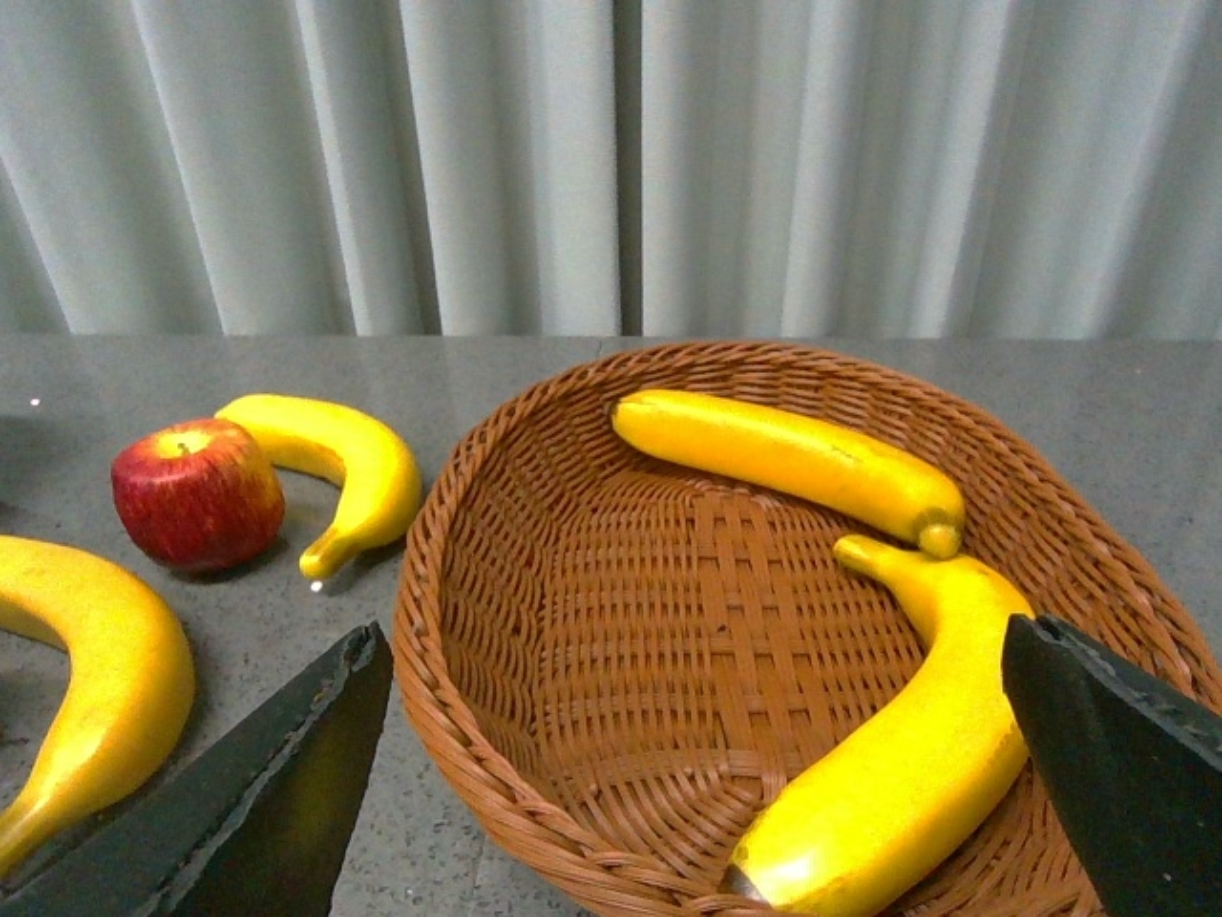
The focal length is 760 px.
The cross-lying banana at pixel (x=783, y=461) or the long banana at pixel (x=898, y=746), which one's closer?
The long banana
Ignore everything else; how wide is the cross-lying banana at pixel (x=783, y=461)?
4.1 cm
